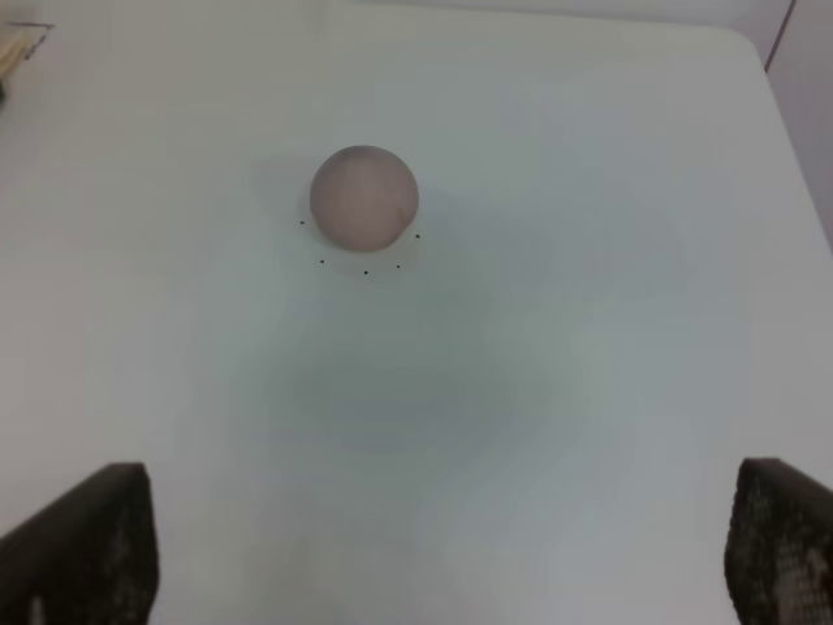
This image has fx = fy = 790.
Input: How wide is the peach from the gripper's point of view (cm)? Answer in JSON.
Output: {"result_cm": 6.7}
